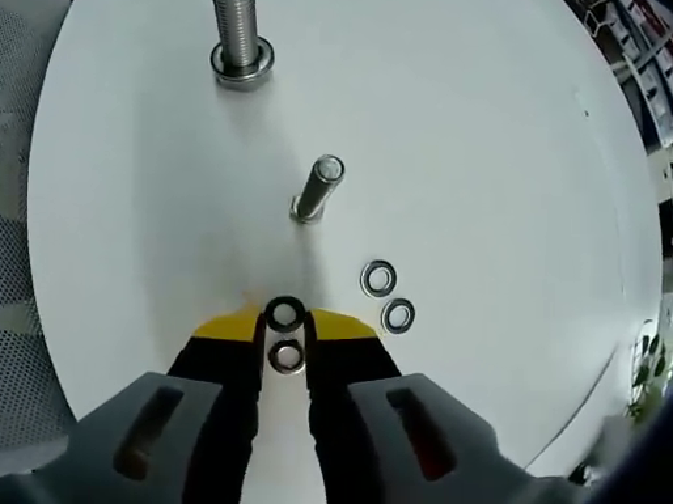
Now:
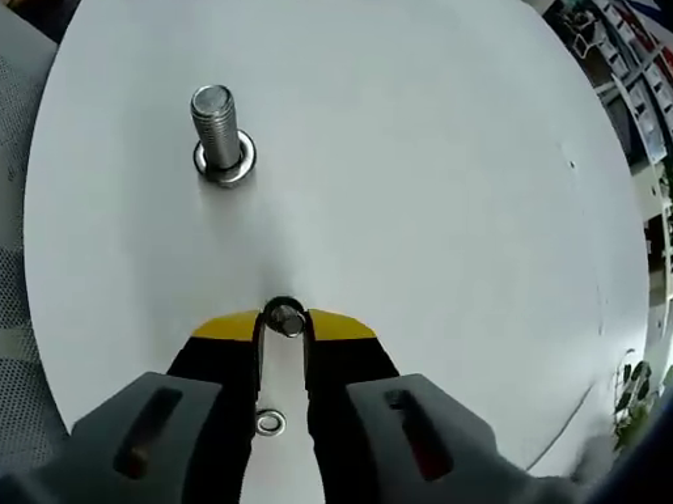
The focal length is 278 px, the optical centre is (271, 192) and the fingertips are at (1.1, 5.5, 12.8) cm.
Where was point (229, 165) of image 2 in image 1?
[246, 63]
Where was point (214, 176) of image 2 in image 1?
[230, 72]
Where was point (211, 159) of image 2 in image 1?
[228, 51]
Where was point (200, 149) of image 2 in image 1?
[218, 50]
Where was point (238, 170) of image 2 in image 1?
[256, 68]
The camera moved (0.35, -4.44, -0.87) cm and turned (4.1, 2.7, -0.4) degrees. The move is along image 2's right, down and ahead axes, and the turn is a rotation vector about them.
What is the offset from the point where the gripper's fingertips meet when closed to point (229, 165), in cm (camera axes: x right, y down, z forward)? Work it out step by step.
In image 1: (246, 63)
Lens distortion: too large to triangulate
Estimated depth ≈ 14.9 cm
Right of the camera = (x − centre x) × depth / focal length = (229 − 271) × 14.9 / 278 = -2.3 cm
Down from the camera = (y − centre y) × depth / focal length = (165 − 192) × 14.9 / 278 = -1.4 cm
Offset = (right, down, depth) − fingertips = (-2.3, -1.4, 14.9) − (1.1, 5.5, 12.8) = (-3.4, -6.9, 2.1) cm
Would the fingertips close on that exact spot? no
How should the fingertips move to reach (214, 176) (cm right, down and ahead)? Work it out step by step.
In image 1: (230, 72)
Lens distortion: too large to triangulate
Estimated depth ≈ 15.1 cm
Right of the camera = (x − centre x) × depth / focal length = (214 − 271) × 15.1 / 278 = -3.1 cm
Down from the camera = (y − centre y) × depth / focal length = (176 − 192) × 15.1 / 278 = -0.9 cm
Offset = (right, down, depth) − fingertips = (-3.1, -0.9, 15.1) − (1.1, 5.5, 12.8) = (-4.2, -6.4, 2.3) cm
Would the fingertips close on that exact spot? no
